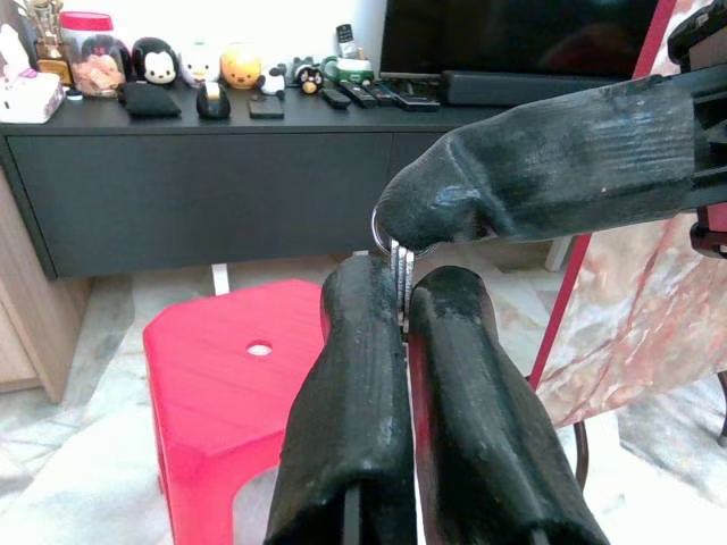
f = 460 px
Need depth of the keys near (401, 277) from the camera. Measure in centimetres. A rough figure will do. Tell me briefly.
The camera is separated from the keys near (401, 277) by 10 centimetres.

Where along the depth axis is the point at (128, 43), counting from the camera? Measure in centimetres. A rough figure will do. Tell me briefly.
From the viewpoint of this photo, the point at (128, 43) is 116 centimetres away.

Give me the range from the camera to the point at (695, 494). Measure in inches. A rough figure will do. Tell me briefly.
The point at (695, 494) is at a depth of 39 inches.

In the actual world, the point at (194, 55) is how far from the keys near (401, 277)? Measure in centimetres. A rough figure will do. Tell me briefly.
Measured point to point, the point at (194, 55) and the keys near (401, 277) are 125 centimetres apart.

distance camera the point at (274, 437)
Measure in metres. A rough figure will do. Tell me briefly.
In camera coordinates, the point at (274, 437) has a depth of 0.51 metres.

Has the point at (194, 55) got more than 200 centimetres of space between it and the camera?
Nope.

